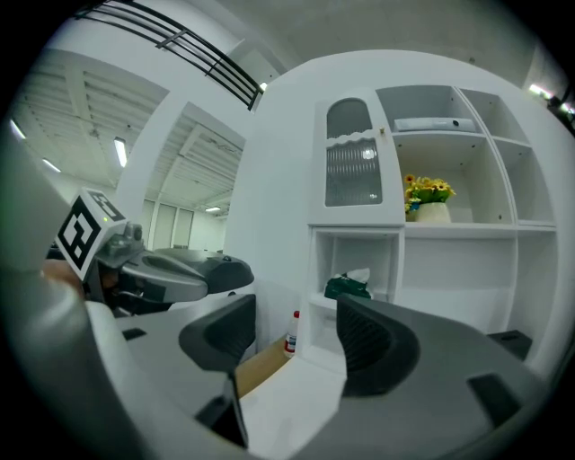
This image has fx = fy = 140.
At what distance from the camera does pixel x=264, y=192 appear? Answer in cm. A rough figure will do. Estimated at 105 cm.
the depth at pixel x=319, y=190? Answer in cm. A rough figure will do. The camera is 46 cm from pixel x=319, y=190.
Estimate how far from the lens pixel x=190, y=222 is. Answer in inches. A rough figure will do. I'd estimate 226 in.
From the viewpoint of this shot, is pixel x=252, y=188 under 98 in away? Yes.
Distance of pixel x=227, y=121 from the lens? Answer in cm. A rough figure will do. 125 cm, roughly.
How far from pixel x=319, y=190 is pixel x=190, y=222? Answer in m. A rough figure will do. roughly 7.25 m
